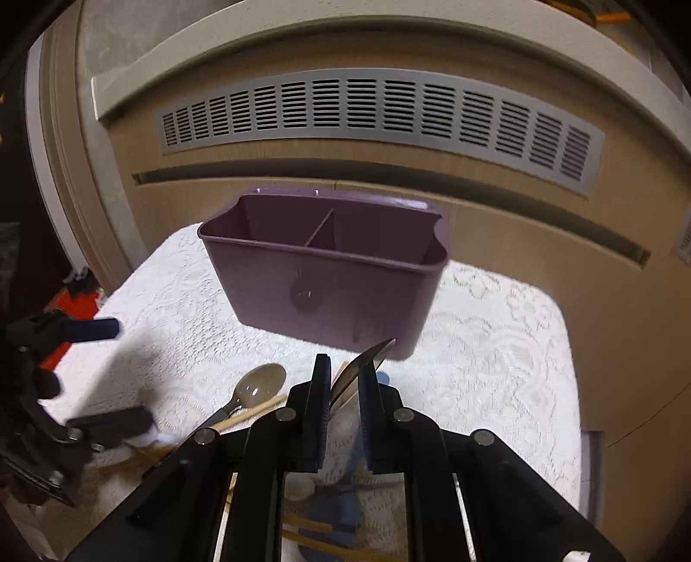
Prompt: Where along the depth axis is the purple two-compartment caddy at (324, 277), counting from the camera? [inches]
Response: 6.9 inches

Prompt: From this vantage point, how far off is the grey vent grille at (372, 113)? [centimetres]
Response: 21.9 centimetres

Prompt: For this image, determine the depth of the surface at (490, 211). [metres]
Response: 0.247 metres

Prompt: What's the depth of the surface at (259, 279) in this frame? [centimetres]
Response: 19.6 centimetres

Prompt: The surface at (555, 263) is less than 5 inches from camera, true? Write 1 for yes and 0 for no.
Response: 0

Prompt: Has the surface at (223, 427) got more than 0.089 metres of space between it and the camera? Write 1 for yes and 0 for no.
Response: 1

